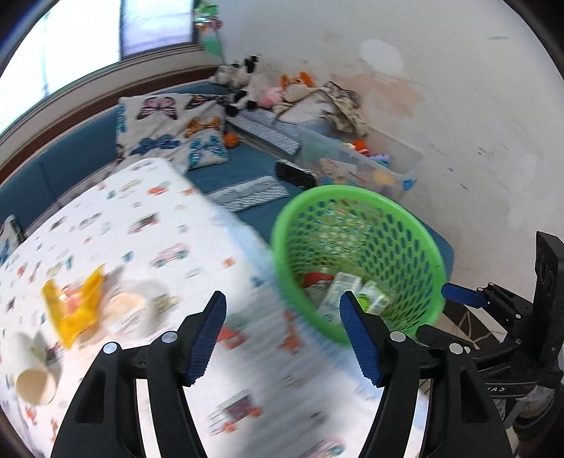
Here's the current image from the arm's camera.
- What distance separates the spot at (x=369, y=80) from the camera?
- Roughly 0.657 m
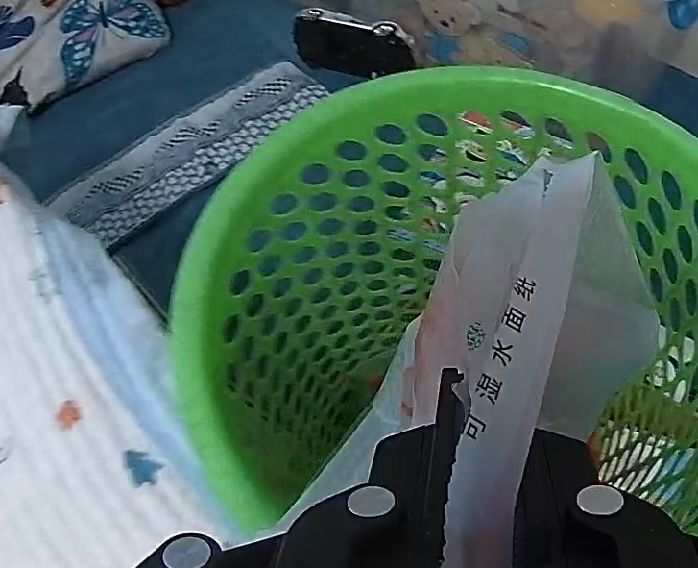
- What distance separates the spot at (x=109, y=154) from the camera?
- Roughly 0.785 m
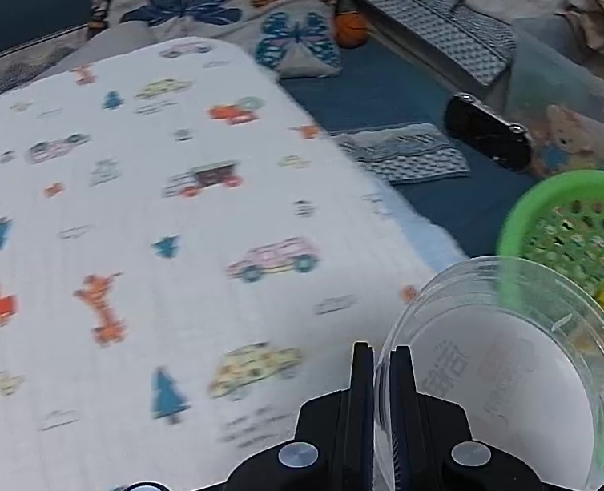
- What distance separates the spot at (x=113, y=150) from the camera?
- Roughly 0.359 m
